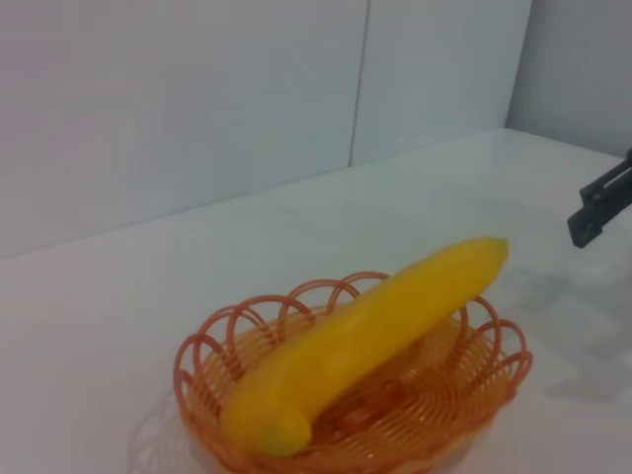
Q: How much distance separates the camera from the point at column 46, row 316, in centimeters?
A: 36.3 cm
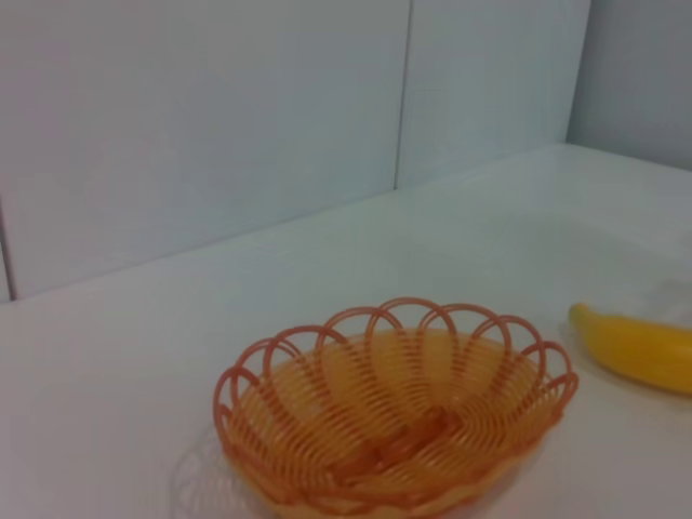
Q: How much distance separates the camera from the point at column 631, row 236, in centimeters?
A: 59.0 cm
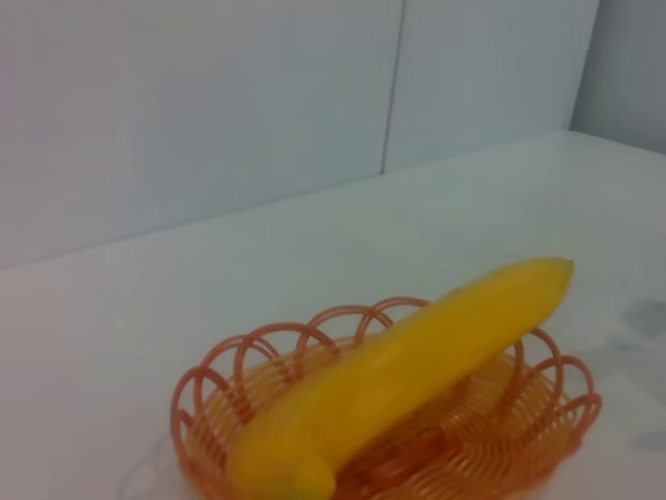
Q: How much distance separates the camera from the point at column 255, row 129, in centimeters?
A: 52.9 cm
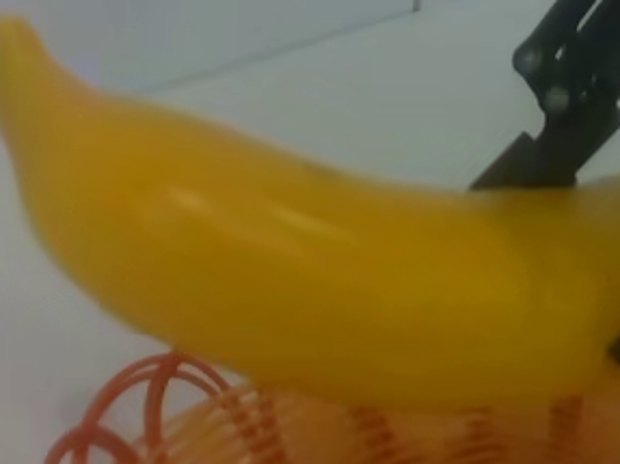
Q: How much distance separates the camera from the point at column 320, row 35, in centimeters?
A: 60.1 cm
